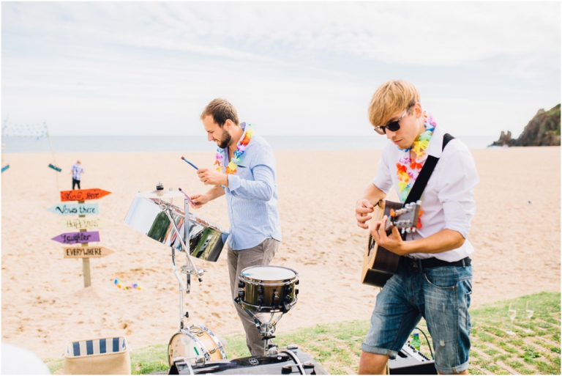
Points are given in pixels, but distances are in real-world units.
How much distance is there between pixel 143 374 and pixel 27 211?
906cm

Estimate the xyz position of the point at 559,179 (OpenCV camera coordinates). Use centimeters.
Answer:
(1068, -31, 1756)

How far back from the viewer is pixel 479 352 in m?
3.72

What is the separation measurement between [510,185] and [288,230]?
10.6 metres

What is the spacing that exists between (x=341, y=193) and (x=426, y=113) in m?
12.1

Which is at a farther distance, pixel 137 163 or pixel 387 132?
pixel 137 163

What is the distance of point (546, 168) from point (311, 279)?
2051cm

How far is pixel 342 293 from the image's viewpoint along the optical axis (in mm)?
6207

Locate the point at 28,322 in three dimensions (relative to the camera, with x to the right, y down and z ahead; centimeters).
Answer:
(-274, 146, 497)

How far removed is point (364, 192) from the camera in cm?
242

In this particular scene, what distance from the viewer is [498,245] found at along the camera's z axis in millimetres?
8727

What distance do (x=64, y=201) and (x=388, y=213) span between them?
4.63 metres

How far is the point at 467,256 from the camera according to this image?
80.7 inches

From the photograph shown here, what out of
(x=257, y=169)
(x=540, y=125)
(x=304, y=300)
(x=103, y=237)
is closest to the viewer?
(x=257, y=169)

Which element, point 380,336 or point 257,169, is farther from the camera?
point 257,169

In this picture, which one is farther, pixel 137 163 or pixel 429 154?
pixel 137 163

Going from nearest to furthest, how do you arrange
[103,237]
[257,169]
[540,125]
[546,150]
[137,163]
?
[257,169]
[103,237]
[137,163]
[546,150]
[540,125]

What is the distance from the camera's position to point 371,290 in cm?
636

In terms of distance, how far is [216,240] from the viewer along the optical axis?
3.01m

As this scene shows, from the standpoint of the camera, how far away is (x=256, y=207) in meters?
3.06

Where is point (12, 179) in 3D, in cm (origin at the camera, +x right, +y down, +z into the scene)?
(-1007, -30, 1719)

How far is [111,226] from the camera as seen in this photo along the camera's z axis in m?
9.28

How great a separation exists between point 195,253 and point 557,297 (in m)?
4.51
